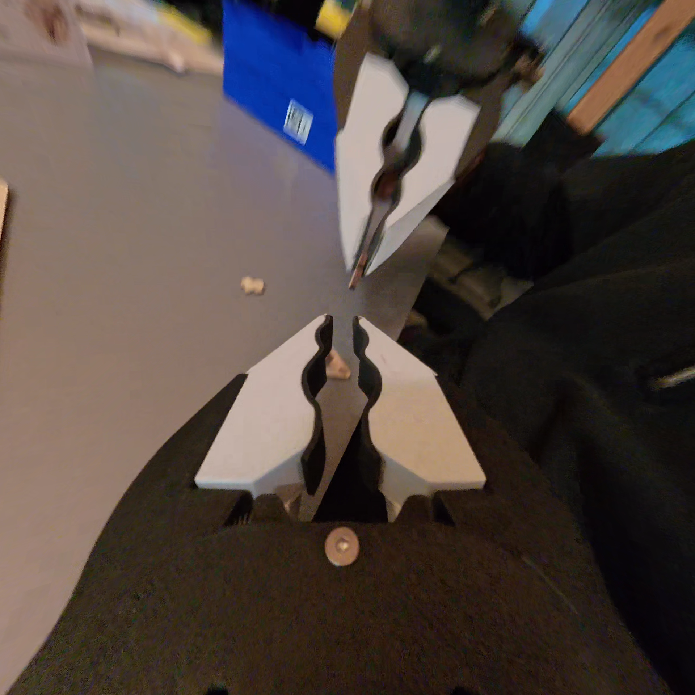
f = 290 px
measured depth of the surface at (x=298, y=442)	7 centimeters
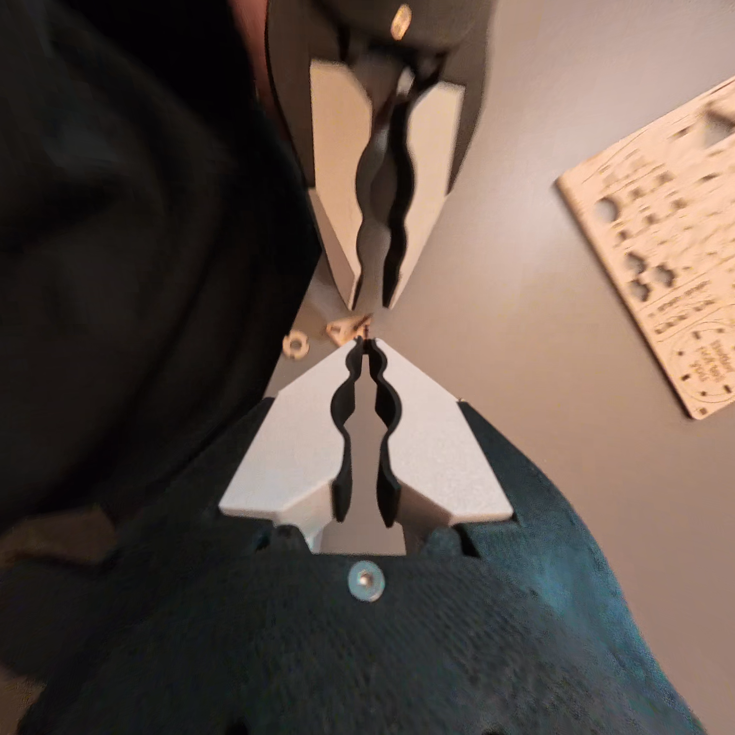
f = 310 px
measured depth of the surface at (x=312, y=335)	20 centimeters
